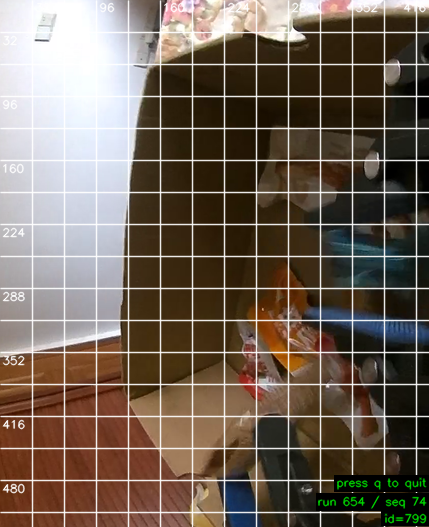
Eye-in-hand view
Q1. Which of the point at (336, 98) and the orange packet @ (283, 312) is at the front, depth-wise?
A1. Looks like the point at (336, 98).

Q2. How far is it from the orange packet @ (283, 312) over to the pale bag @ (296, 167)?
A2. 12 centimeters or so.

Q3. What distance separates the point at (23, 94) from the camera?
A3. Its depth is about 123 centimeters.

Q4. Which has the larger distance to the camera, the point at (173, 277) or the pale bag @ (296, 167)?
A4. The point at (173, 277) is the more distant one.

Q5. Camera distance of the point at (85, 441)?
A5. Around 78 centimeters.

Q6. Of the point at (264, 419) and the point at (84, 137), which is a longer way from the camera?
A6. The point at (84, 137) is the more distant one.

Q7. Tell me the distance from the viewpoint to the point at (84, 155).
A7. Estimated at 158 centimeters.

